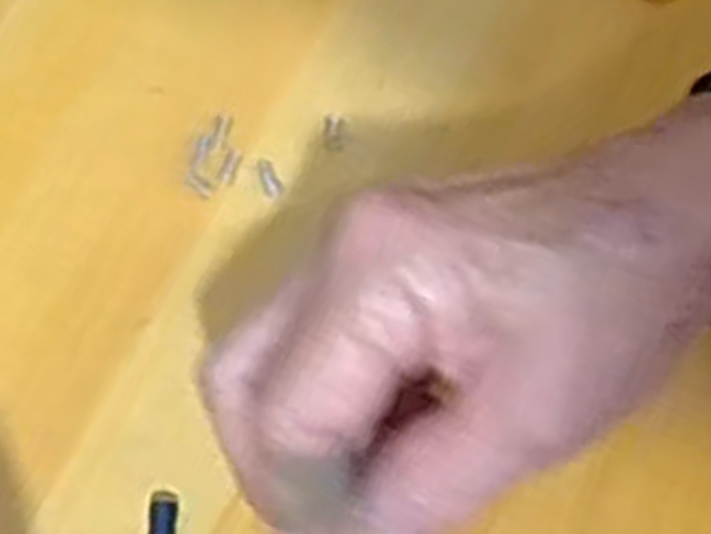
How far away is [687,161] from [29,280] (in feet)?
0.680

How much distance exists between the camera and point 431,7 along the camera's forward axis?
18.04 inches

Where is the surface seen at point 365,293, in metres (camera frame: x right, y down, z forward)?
(0.002, 0.006, 0.306)

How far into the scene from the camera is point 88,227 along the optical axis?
1.436 feet

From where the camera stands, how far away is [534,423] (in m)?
0.311

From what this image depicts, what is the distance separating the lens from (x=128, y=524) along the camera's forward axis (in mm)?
403

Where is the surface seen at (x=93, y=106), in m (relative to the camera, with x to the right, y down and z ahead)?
(-0.082, -0.051, 0.454)

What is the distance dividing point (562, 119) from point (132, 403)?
15.4 cm

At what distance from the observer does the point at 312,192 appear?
433mm

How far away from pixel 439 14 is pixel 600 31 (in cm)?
5.2

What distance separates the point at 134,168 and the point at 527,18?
132 millimetres

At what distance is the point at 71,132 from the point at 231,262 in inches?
2.73

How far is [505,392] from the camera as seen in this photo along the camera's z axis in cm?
31.1

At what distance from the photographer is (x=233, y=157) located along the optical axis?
44.3 cm

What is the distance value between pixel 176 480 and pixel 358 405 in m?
0.111

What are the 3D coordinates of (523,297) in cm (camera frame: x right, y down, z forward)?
(3.6, 0.7, 30.6)

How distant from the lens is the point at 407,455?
328mm

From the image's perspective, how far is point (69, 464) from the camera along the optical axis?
41.1 cm
